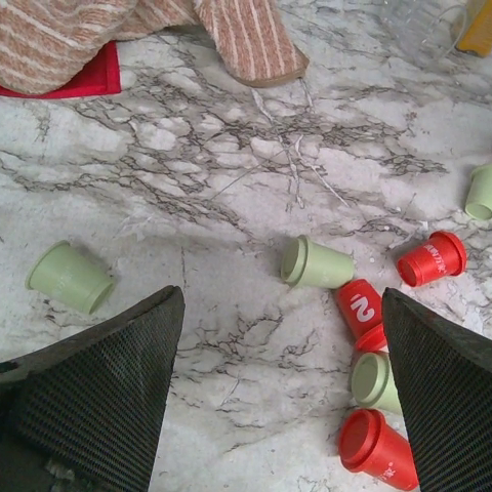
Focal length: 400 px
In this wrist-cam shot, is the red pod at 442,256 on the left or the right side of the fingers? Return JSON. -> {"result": "right"}
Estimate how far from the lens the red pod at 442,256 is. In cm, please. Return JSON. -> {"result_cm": 28.5}
